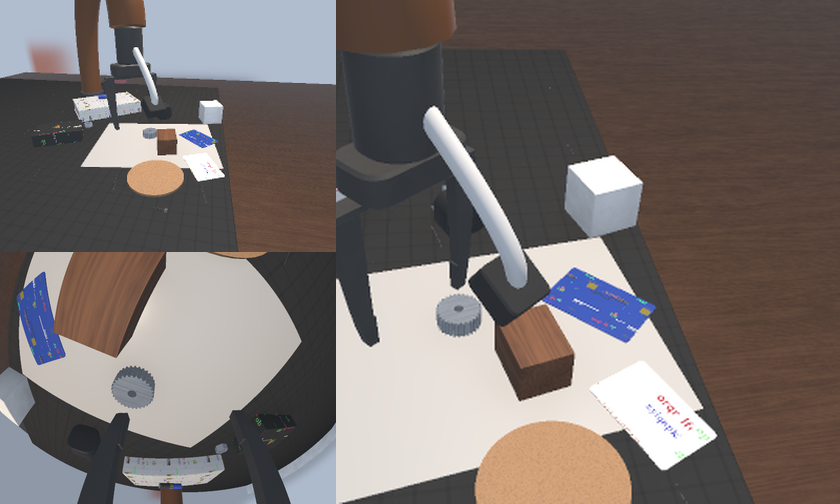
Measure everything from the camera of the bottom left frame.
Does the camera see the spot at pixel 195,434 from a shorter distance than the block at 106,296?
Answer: no
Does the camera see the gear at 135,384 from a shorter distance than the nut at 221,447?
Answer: yes
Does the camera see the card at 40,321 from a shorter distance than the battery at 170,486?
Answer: yes
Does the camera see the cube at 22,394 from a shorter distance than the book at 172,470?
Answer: yes
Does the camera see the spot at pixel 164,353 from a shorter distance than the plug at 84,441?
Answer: yes
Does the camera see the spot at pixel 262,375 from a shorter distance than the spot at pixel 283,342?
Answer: no
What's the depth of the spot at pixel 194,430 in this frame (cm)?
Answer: 16.1 centimetres
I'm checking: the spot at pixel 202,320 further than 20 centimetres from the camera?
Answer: no
